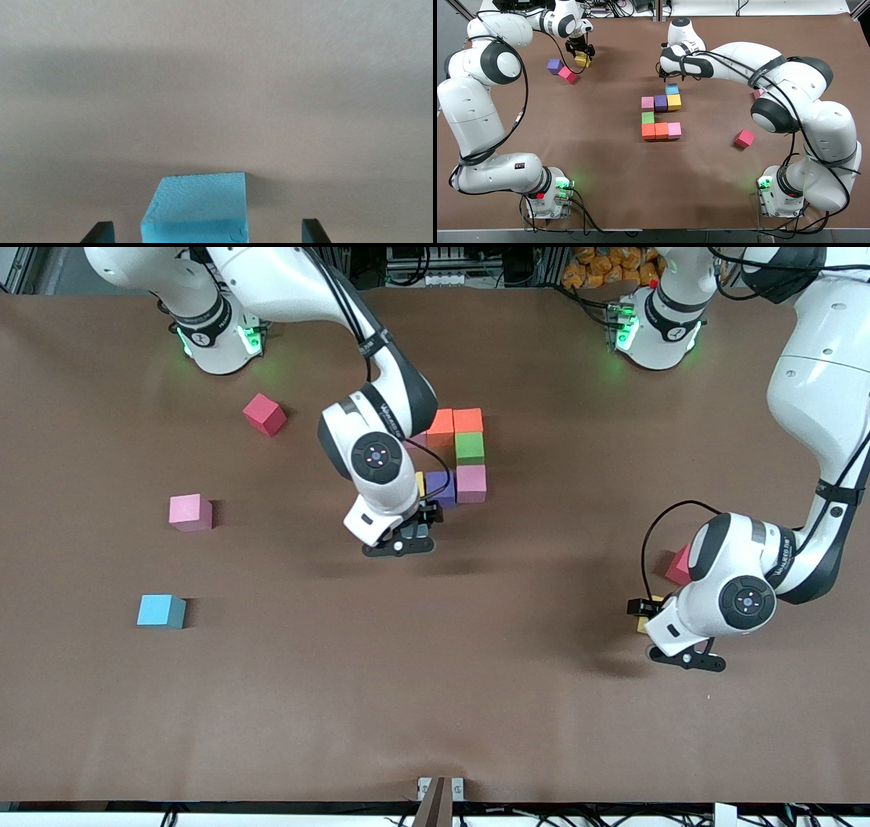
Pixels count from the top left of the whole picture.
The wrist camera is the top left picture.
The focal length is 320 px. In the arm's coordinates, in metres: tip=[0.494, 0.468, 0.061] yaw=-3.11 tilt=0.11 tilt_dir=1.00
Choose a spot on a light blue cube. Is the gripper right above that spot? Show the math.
Light blue cube: at (200, 239)
Where the gripper would land: (211, 212)
Error right in the image: about -0.006 m
Error up in the image: about -0.012 m
Image right, in the arm's axes = (cos(yaw), sin(yaw)) = (cos(-3.11), sin(-3.11)) = (-1.000, -0.032)
Image up, in the arm's axes = (-sin(yaw), cos(yaw)) = (0.032, -1.000)
Move = error right * image right + error up * image up = -0.006 * (-1.000, -0.032) + (-0.012) * (0.032, -1.000) = (0.006, 0.012) m
Target = tip + move = (0.494, 0.468) + (0.006, 0.012) = (0.500, 0.480) m
Length of the move = sqrt(0.006^2 + 0.012^2) = 0.013 m
Lined up (within 0.02 m)? 0.013 < 0.02, so yes
